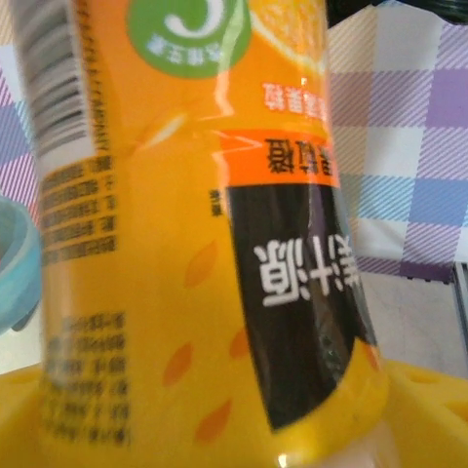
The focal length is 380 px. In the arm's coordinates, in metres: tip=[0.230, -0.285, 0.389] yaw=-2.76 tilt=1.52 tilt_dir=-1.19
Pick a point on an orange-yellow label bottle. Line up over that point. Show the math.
Orange-yellow label bottle: at (211, 340)
Where the gripper would land: (221, 380)
Offset right in the image ≈ 0.002 m
Offset up in the image ≈ -0.020 m, after correcting for the viewing angle (in raw pixels, the point is above the landing spot)
Image right, in the arm's axes = (cos(yaw), sin(yaw)) = (cos(-2.76), sin(-2.76)) = (-0.928, -0.372)
Image up, in the arm's axes = (-sin(yaw), cos(yaw)) = (0.372, -0.928)
Move = offset right × image right + offset up × image up = 0.002 × (-0.928, -0.372) + (-0.020) × (0.372, -0.928) = (-0.009, 0.018) m
Target = tip + move = (0.230, -0.285) + (-0.009, 0.018) = (0.221, -0.267) m
Length of the move = √((-0.009)² + 0.018²) = 0.02012 m
Lined up before the move (within 0.02 m)? 0.02012 ≥ 0.02, so no
